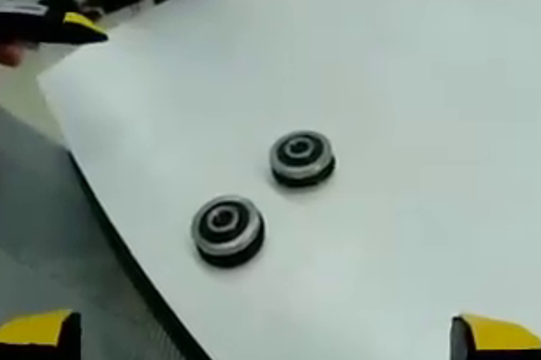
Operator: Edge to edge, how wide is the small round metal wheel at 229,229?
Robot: Just about 4cm.
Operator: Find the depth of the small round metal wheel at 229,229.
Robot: It's roughly 21cm from the lens.
